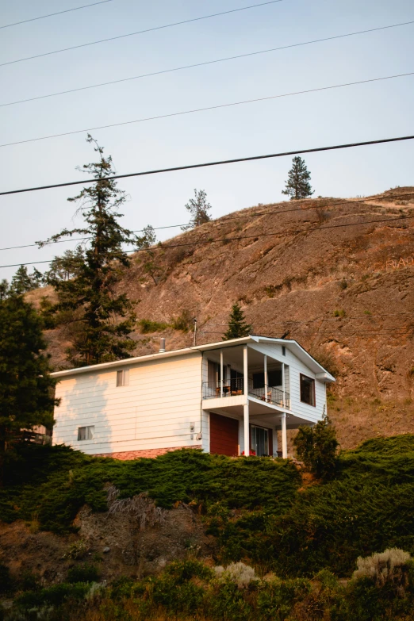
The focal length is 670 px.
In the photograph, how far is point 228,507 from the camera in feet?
66.2

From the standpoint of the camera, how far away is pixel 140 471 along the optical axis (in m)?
22.5

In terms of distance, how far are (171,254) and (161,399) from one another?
42.7 m

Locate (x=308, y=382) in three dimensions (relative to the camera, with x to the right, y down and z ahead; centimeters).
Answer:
(483, 345, 3222)

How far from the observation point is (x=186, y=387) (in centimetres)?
2770

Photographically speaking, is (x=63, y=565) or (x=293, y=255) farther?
(x=293, y=255)

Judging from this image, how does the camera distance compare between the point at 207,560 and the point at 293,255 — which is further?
the point at 293,255

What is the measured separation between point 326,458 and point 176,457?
550cm

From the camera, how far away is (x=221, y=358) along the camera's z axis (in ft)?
88.2

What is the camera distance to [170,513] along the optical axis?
20.1 meters

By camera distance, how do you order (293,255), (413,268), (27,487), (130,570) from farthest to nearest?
(293,255) → (413,268) → (27,487) → (130,570)

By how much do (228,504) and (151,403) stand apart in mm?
8934

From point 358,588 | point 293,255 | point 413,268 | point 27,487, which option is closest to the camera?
point 358,588

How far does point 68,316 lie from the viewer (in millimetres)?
62219

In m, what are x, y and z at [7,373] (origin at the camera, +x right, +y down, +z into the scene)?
(-7.00, 2.23, 23.67)

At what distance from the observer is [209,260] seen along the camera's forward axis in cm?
6569

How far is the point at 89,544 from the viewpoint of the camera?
19.2 meters

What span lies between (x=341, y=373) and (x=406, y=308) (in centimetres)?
646

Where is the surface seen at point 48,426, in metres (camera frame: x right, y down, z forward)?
(-5.68, 4.16, 24.20)

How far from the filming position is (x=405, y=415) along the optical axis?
1544 inches

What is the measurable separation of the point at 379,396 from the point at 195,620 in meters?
30.3

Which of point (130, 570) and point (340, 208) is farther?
point (340, 208)

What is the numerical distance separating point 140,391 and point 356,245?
32.3 m
